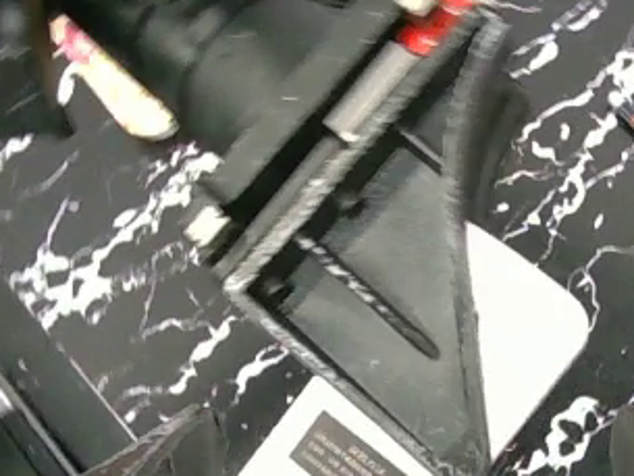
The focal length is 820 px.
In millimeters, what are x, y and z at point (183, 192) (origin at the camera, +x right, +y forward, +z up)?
(-87, 566, 29)

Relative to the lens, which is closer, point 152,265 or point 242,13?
point 242,13

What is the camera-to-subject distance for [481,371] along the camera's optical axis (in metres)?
0.208

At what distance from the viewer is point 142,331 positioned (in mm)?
521

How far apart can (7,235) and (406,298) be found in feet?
1.426

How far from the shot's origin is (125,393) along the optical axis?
0.502 m

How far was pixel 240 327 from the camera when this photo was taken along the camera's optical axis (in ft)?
1.661

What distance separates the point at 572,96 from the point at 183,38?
0.357m

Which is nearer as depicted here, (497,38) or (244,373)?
(497,38)

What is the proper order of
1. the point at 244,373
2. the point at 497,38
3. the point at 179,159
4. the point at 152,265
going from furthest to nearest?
the point at 179,159
the point at 152,265
the point at 244,373
the point at 497,38

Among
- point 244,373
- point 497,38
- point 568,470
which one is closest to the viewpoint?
point 497,38

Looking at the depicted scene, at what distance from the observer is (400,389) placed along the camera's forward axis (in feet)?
0.688

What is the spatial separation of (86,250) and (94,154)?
3.00 inches

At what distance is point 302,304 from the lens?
0.721 feet

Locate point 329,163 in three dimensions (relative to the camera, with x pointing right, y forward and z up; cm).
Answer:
(0.4, 21.2, 1.9)

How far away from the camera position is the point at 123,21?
9.99 inches

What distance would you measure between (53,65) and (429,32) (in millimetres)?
118

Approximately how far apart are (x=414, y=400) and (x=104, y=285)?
1.220 feet

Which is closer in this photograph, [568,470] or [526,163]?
[568,470]

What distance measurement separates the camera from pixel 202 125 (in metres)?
0.247

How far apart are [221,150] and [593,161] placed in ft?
1.082

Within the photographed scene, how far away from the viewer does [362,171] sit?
0.216m

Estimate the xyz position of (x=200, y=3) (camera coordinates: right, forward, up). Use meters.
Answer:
(-0.032, 0.243, 0.065)
